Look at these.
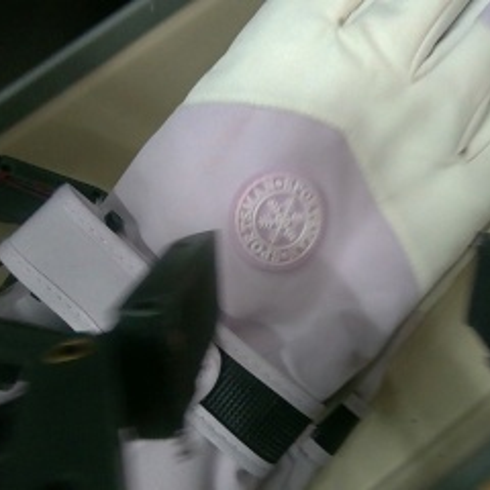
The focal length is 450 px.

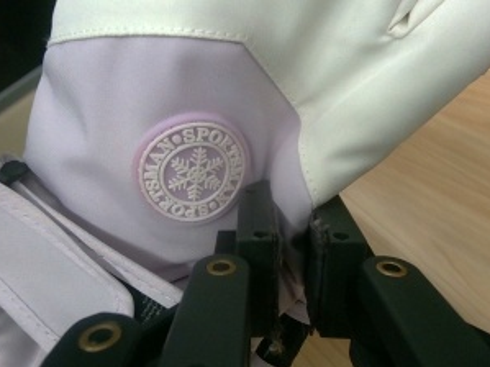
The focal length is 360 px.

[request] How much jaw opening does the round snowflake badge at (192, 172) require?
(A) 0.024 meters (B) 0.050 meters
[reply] (A)
